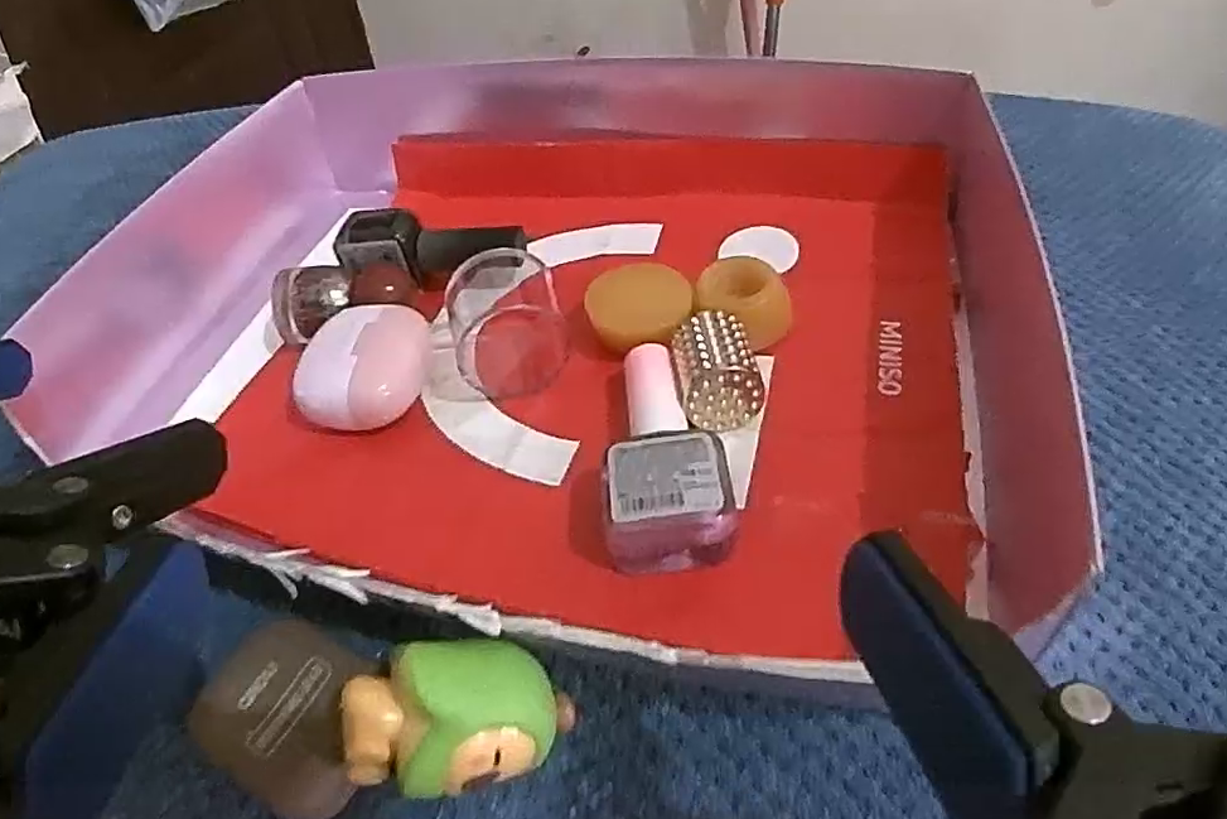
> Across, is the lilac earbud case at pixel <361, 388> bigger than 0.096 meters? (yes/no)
No
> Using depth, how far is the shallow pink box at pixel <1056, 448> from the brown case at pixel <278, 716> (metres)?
Around 0.191 meters
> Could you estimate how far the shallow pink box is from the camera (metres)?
Around 0.137 meters
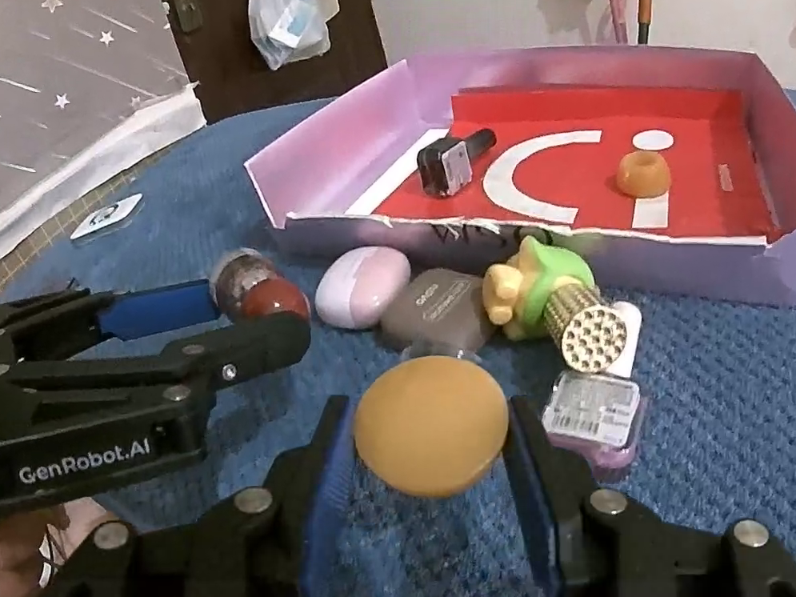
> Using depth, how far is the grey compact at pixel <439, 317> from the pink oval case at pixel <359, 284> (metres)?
Around 0.049 meters
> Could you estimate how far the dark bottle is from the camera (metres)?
Around 0.330 meters
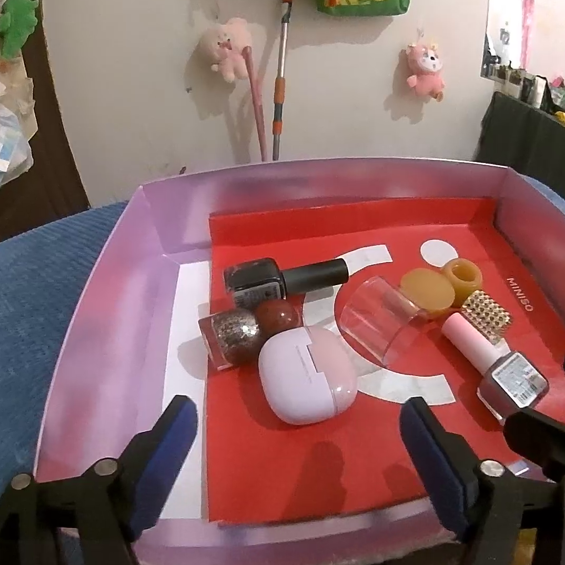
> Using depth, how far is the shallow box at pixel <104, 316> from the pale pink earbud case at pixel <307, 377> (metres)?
Around 0.109 meters
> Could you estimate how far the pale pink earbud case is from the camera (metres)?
Around 0.151 meters
